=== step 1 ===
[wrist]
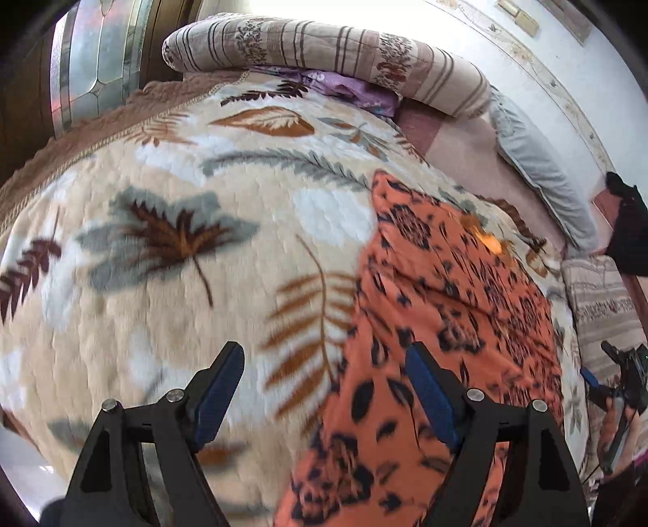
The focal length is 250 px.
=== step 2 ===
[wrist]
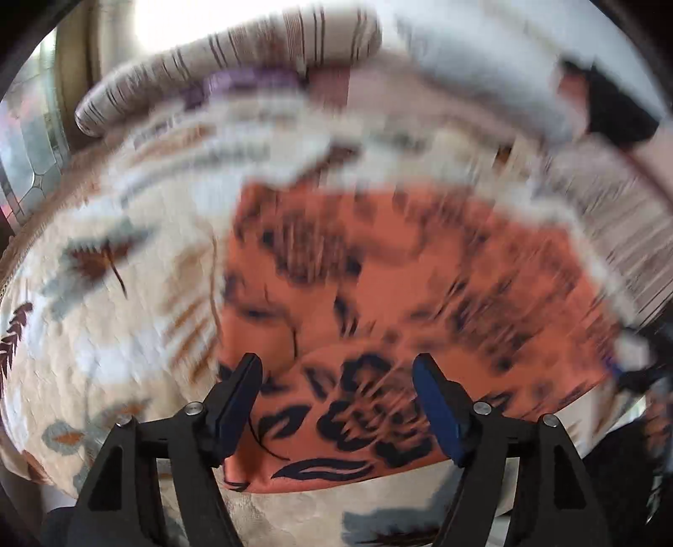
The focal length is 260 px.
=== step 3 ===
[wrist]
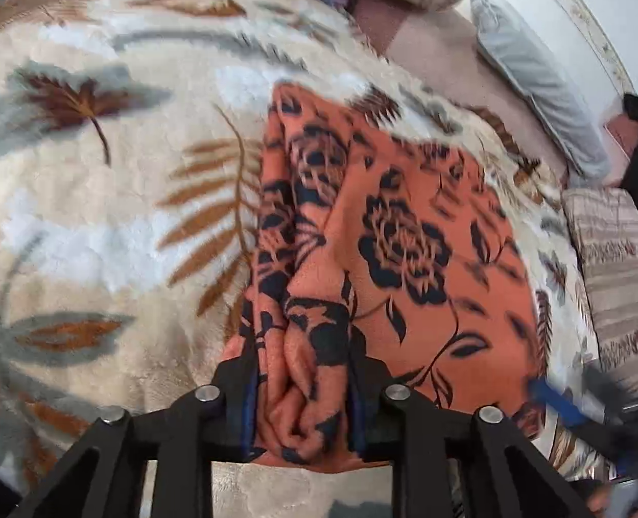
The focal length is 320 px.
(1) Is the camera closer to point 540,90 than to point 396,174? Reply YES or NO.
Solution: NO
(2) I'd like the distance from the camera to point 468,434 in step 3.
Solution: ~6.5 cm
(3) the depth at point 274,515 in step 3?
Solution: ~11.7 cm
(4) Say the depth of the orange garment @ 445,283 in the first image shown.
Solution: ~25.7 cm
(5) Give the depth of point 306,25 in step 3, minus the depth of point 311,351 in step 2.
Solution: 25.5 cm
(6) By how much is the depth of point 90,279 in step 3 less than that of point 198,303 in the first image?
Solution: 4.2 cm
